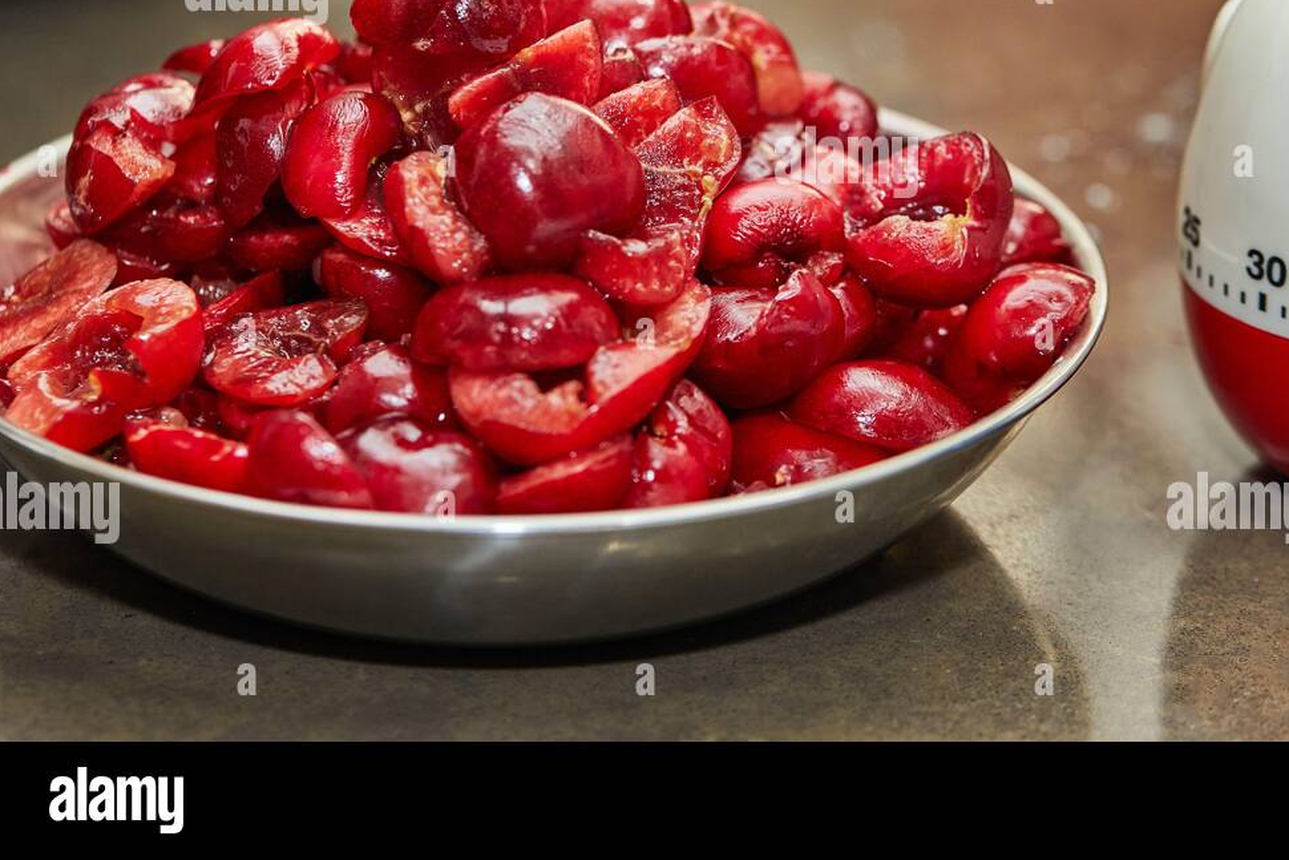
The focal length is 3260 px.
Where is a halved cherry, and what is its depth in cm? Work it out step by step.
Position in the image: (588, 395)
Edges: (477, 435), (707, 323)
Apparent size = sqrt((707 - 477)^2 + (435 - 323)^2) = 256 px
Actual size ≈ 2.7 cm
Distance from the camera = focal length * actual size / apparent size = 3260 * 2.7 / 256 = 34.4 cm
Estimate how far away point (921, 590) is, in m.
0.382
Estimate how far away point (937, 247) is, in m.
0.373
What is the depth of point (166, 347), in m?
0.358
